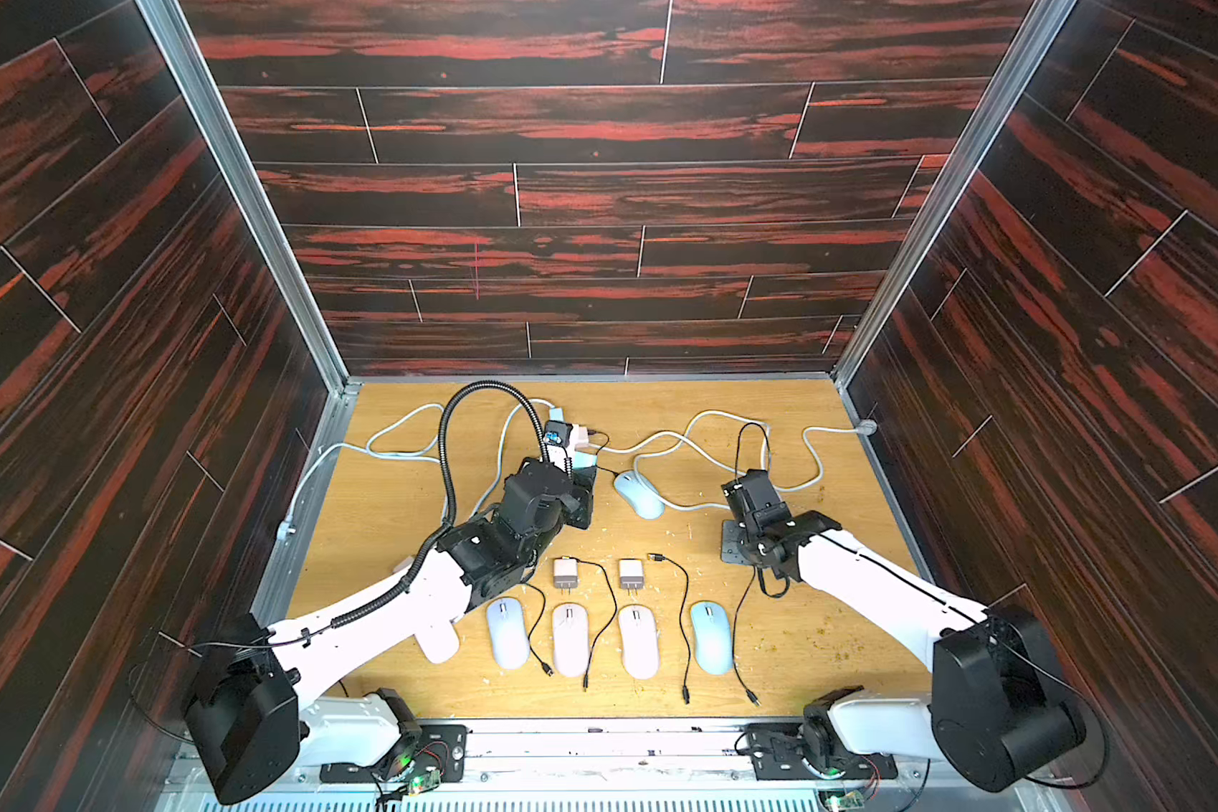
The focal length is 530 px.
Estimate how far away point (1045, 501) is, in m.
0.73
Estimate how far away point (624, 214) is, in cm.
93.0
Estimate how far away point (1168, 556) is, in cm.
58.2
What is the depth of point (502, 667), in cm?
82.2
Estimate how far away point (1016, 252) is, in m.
0.77
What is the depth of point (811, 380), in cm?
123.1
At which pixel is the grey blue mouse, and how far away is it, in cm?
(713, 646), 83.4 cm
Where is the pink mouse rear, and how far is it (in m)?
(638, 632), 0.843 m
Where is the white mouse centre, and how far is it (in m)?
(506, 616), 0.848 m
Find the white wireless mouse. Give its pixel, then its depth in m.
(439, 641), 0.843 m
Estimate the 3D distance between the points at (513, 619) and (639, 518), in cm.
29.8
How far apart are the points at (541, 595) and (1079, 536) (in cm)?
75.5
